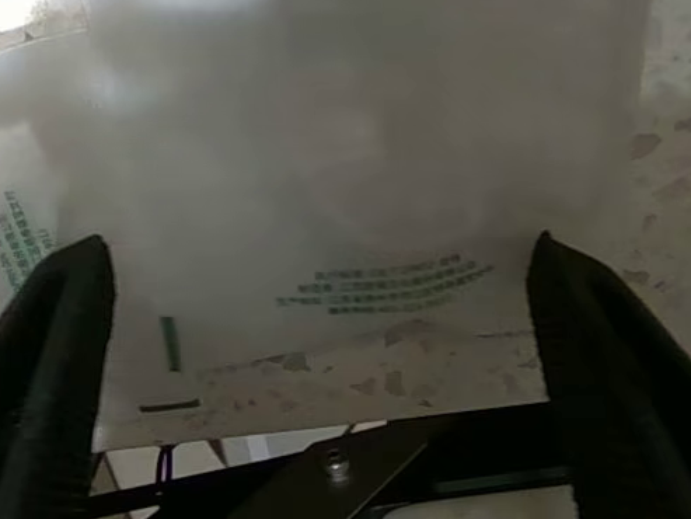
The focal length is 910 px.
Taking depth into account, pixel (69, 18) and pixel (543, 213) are 70 mm apart.
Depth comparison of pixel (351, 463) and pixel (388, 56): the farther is pixel (351, 463).
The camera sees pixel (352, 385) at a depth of 151 mm.
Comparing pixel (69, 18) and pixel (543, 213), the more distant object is pixel (543, 213).
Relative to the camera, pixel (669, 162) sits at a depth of 130 mm.
